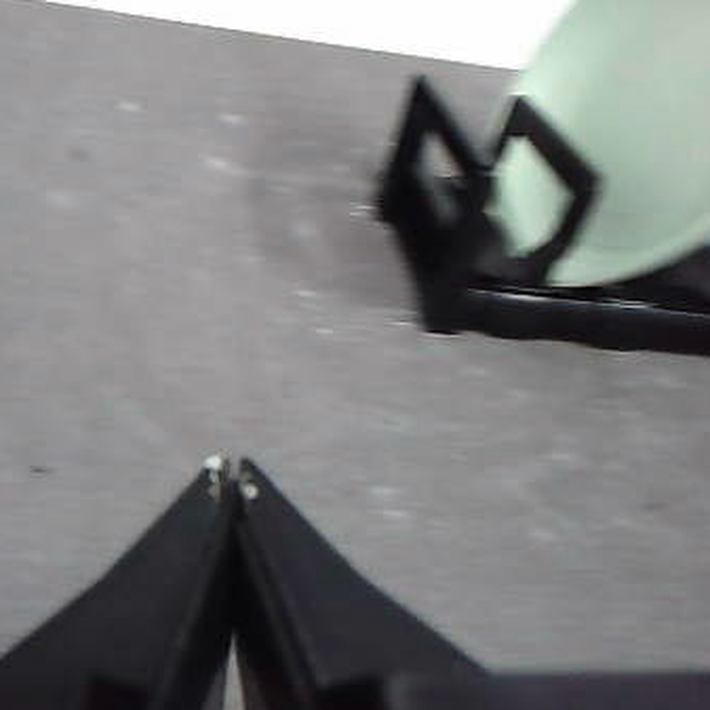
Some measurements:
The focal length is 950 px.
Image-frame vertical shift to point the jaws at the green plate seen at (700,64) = Up
